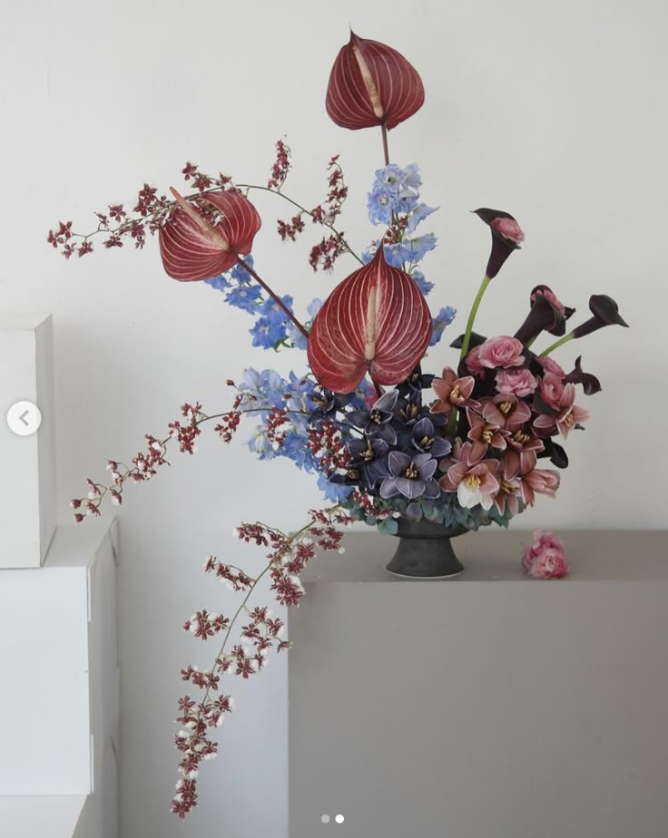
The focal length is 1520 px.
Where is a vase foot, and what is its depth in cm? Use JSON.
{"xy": [425, 577], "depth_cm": 171.4}
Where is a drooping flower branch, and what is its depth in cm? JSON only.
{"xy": [248, 639], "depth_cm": 160.9}
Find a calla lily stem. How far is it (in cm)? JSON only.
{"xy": [473, 316], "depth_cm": 166.5}
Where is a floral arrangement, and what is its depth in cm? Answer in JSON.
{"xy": [353, 376], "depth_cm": 155.8}
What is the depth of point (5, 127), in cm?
193.8
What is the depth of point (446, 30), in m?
1.98
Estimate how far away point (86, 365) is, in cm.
198.6
